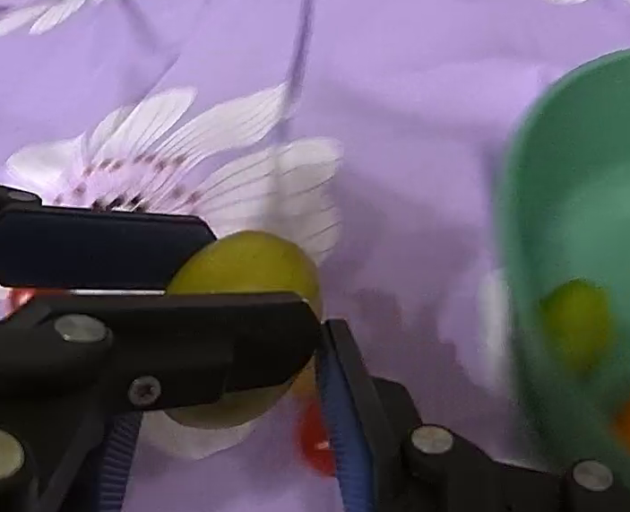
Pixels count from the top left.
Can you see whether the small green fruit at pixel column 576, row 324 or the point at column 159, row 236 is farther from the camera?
The small green fruit at pixel column 576, row 324
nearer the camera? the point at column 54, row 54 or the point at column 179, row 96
The point at column 179, row 96
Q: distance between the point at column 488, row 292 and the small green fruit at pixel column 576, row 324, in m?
0.036 m
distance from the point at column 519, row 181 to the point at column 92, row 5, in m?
0.491 m
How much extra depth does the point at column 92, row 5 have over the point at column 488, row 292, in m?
0.296 m
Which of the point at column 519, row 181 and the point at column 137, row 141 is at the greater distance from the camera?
The point at column 137, row 141
